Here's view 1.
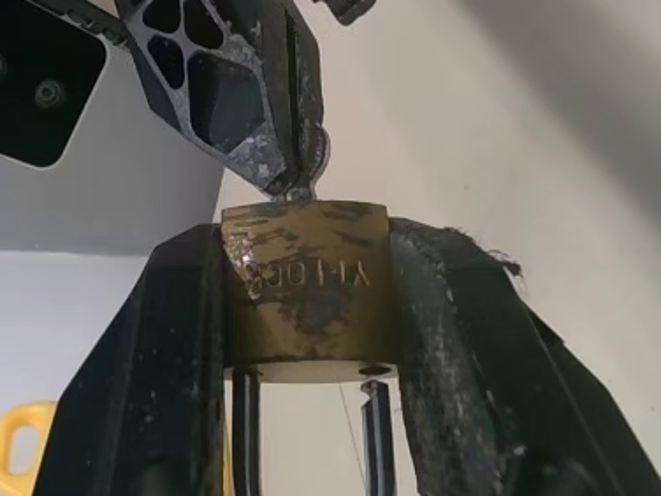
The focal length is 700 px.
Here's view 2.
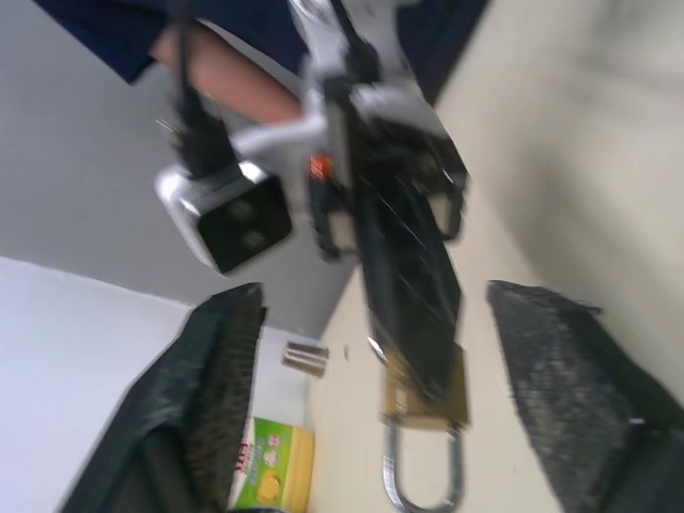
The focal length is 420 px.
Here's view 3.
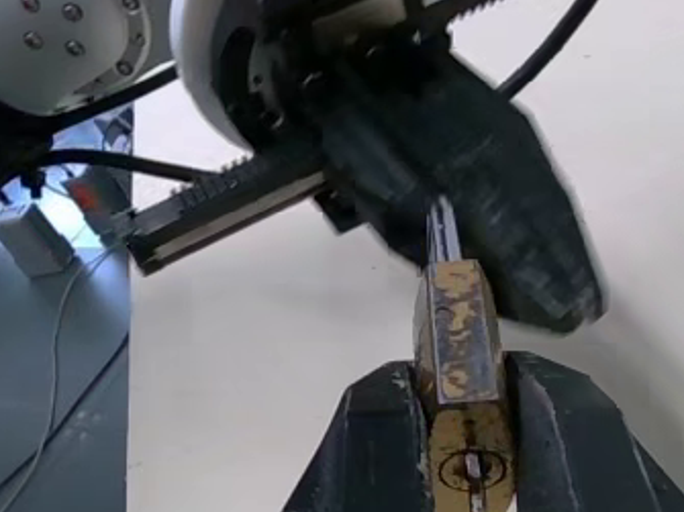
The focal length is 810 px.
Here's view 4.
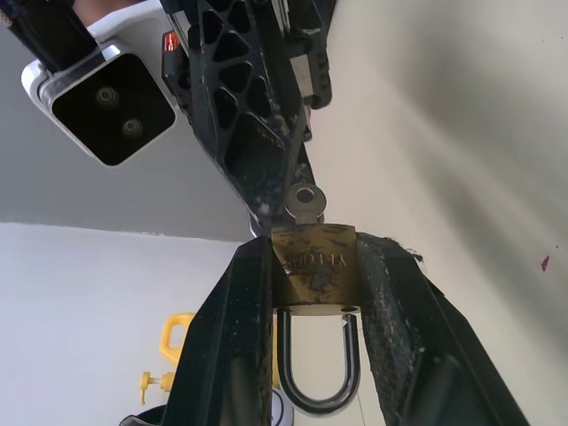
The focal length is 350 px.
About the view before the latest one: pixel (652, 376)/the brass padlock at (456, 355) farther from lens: pixel (652, 376)
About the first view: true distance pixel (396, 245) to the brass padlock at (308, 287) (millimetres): 14
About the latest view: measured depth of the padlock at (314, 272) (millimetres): 87
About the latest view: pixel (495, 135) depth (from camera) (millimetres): 187
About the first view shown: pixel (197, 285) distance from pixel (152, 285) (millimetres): 5
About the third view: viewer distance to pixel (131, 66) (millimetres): 260
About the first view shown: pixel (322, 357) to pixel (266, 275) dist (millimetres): 13
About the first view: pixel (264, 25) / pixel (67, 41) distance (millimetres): 85
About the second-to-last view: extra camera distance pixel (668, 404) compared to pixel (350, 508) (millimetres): 155
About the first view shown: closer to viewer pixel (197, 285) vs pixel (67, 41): pixel (197, 285)
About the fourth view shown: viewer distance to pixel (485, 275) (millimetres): 183
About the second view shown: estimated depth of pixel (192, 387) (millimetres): 63
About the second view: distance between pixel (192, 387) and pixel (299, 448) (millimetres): 665
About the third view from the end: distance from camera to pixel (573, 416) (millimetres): 68
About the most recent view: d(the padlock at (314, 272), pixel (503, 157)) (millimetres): 147
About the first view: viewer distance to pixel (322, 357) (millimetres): 87
